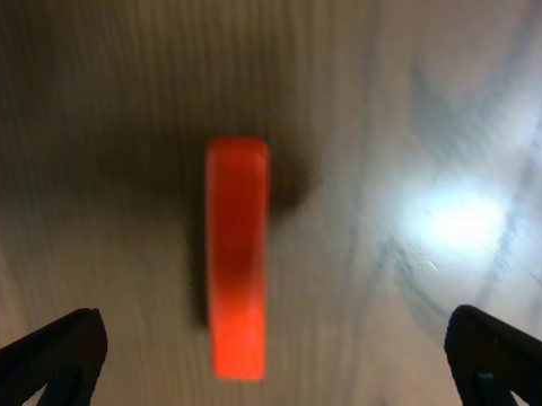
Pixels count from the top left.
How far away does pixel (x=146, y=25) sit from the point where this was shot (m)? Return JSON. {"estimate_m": 0.14}
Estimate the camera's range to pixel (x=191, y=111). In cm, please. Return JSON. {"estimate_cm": 15}
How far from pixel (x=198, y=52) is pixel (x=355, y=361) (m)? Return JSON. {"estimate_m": 0.16}
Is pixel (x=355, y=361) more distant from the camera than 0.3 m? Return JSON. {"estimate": false}
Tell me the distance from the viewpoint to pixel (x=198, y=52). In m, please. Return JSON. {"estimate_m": 0.15}
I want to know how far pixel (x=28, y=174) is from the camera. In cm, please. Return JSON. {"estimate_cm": 16}
